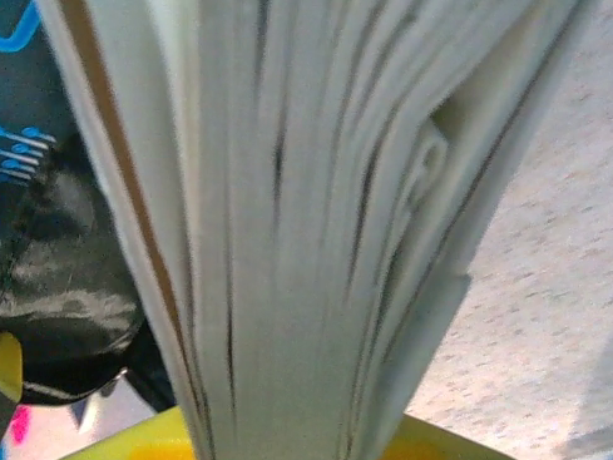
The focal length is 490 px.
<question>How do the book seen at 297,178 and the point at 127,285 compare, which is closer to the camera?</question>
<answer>book seen at 297,178</answer>
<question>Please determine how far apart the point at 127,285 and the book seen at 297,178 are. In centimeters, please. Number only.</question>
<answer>30</answer>
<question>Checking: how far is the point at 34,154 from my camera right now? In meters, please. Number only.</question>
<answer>0.68</answer>
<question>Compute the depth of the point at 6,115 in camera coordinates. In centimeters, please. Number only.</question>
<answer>61</answer>
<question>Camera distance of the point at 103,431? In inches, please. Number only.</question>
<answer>22</answer>
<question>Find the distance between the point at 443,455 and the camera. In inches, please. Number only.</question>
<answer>3</answer>
